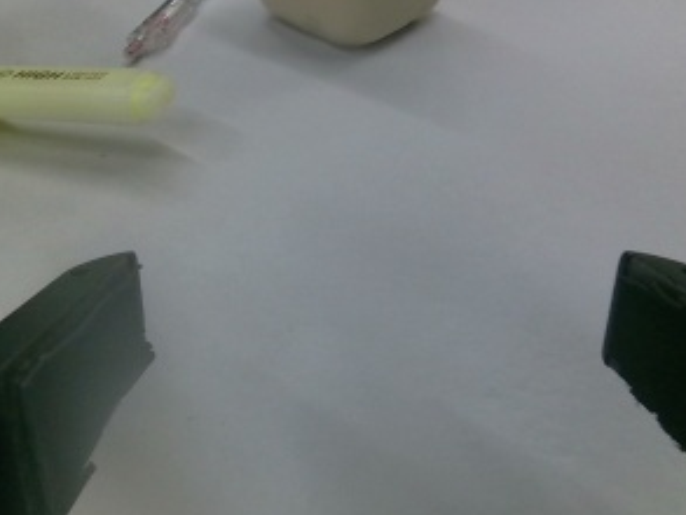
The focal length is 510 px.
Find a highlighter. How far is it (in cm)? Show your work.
Location: (101, 94)
Endpoints: (35, 118), (38, 69)
Size in the image = √((38 - 35)² + (118 - 69)²) = 49 px
Real size ≈ 1.8 cm
Depth = focal length × real size / size in the image = 510 × 1.8 / 49 = 18.7 cm
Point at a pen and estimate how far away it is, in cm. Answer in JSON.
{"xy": [158, 31], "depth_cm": 25.4}
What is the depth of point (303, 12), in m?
0.251
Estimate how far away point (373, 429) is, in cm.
12.7
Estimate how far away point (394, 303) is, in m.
0.153
